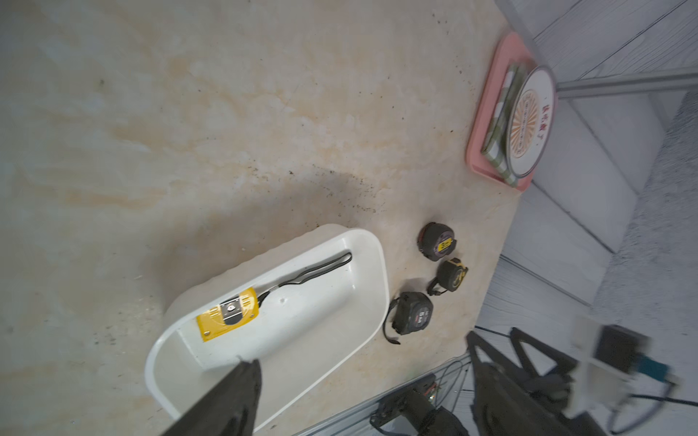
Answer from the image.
The Euclidean distance from the table seen at 189,150 to the storage box seen at 321,328 measures 0.257 m.
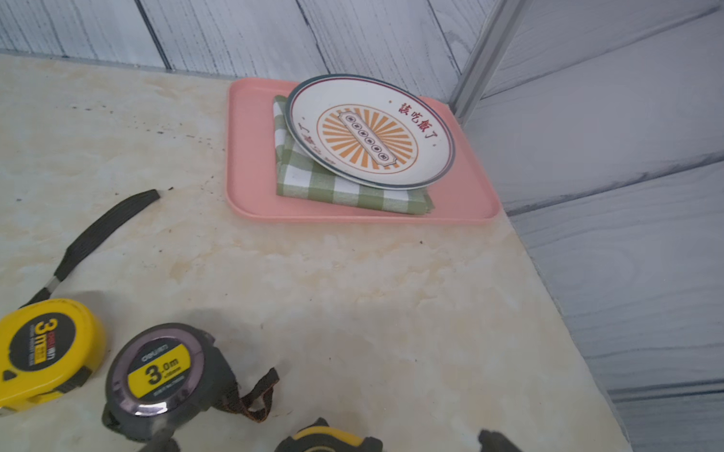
The Euclidean distance from the yellow tape measure seen at 45,353 to the round dark tape measure seen at 165,378 measures 0.079 m.
